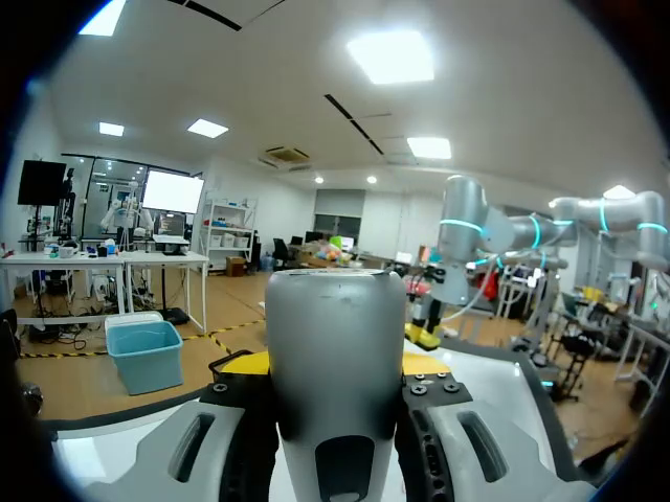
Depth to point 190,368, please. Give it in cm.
about 121.0 cm
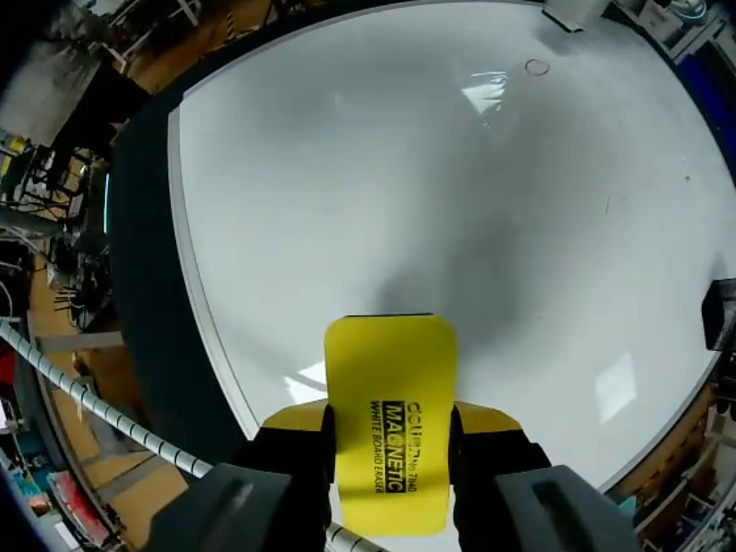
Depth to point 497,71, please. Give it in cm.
about 18.6 cm
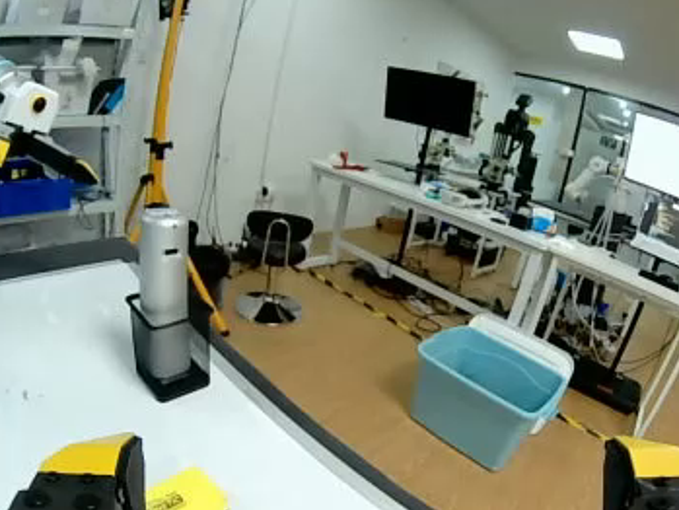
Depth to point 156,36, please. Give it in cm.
about 203.9 cm
